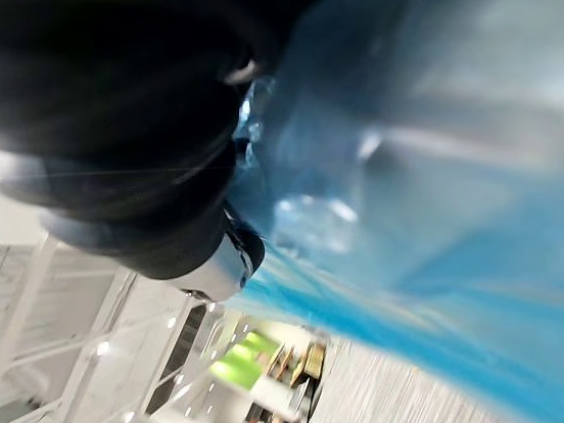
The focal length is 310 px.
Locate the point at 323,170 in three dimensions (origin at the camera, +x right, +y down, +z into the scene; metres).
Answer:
(0.013, -0.013, 0.096)

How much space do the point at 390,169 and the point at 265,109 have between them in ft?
0.129

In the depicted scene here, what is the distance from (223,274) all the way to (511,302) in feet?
0.291

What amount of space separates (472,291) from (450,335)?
23mm

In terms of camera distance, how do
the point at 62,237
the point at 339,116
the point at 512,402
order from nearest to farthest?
the point at 62,237
the point at 339,116
the point at 512,402

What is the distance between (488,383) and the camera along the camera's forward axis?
4.25 inches

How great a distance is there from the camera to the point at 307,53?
0.254 ft

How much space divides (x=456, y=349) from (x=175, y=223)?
10.3 centimetres

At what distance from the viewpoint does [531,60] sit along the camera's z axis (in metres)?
0.065

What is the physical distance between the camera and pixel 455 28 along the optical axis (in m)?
0.066

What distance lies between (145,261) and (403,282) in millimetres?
78

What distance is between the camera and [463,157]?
7.6 cm

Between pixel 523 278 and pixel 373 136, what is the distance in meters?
0.056

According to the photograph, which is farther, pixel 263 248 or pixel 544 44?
pixel 263 248

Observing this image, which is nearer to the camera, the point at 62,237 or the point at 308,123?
the point at 62,237

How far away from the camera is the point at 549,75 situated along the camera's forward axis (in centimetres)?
6.6

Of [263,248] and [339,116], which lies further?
[263,248]

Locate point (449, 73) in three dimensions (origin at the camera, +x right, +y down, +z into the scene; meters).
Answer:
(0.038, -0.032, 0.070)

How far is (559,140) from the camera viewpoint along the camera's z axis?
0.068 m

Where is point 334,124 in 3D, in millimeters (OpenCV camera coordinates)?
(15, -24, 86)

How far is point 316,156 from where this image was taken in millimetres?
94

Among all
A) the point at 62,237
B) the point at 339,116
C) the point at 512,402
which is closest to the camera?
the point at 62,237

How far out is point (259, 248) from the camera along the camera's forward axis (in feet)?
0.386
